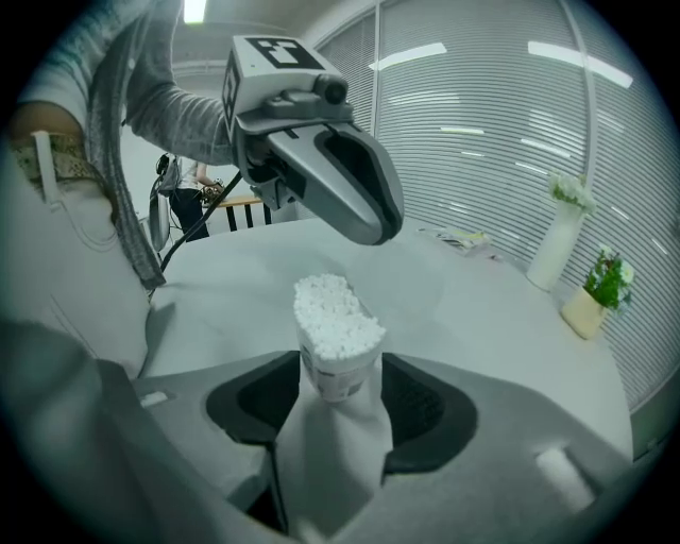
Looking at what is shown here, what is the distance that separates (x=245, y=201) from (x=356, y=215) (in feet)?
6.656

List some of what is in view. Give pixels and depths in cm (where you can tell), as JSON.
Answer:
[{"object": "cotton swab container", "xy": [338, 343], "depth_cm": 8.9}, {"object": "white swab heads", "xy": [335, 307]}]

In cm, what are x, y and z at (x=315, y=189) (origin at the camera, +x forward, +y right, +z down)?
(9.1, -1.7, -5.1)

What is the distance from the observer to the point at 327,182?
8.6 centimetres

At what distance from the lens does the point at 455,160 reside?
57.3 centimetres

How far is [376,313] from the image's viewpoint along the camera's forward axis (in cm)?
19.8

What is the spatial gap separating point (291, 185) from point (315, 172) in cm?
2.4

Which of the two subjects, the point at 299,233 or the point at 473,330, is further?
the point at 299,233

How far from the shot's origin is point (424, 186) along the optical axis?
0.741 metres

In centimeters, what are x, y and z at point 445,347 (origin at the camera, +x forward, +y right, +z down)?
(15.1, 11.5, 8.4)

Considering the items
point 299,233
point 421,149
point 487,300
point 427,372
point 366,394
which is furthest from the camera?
point 421,149

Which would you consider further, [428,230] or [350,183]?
[428,230]

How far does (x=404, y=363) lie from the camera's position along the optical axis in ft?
0.268

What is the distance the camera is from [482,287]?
259 mm

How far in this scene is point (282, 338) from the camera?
15.9 cm

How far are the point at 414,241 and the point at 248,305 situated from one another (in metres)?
0.458

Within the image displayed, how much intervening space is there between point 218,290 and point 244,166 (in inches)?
7.95

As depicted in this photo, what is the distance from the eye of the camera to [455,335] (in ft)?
0.543
